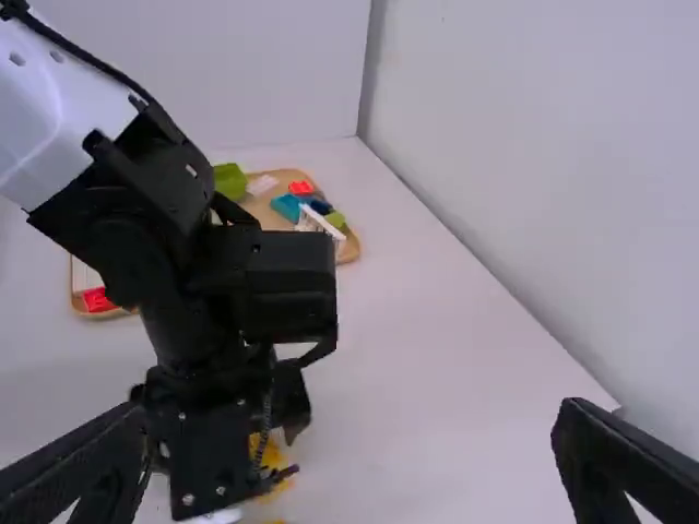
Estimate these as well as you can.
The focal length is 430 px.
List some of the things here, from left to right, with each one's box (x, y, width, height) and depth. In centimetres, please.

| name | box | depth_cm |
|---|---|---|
| white block | [246, 175, 33, 21] | 74.4 |
| red block | [288, 180, 27, 15] | 72.5 |

